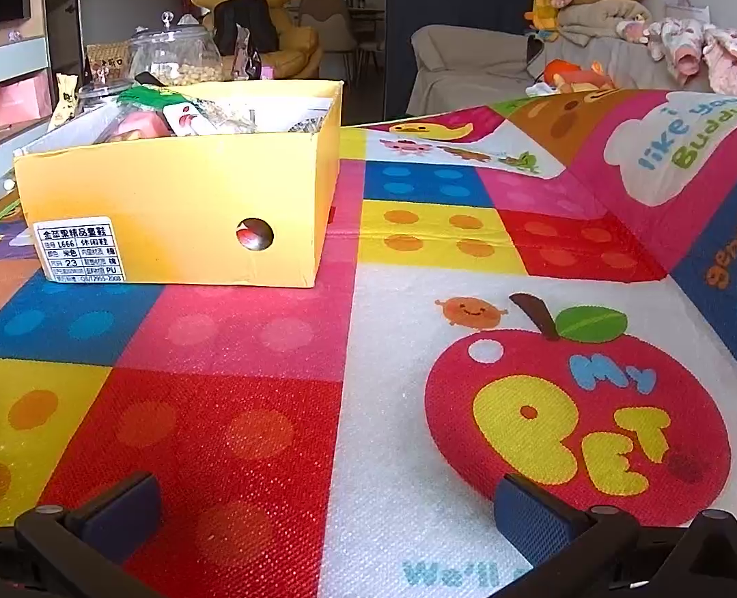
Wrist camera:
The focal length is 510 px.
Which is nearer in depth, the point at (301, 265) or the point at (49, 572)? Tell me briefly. The point at (49, 572), it seems.
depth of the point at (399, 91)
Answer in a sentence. Its depth is about 2.380 m.
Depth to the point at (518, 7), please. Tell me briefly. 2.095 m, roughly.
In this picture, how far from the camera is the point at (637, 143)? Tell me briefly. Looks like 0.341 m.
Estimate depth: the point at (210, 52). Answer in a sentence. I'd say 1.203 m.
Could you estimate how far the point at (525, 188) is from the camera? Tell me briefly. 0.402 m.
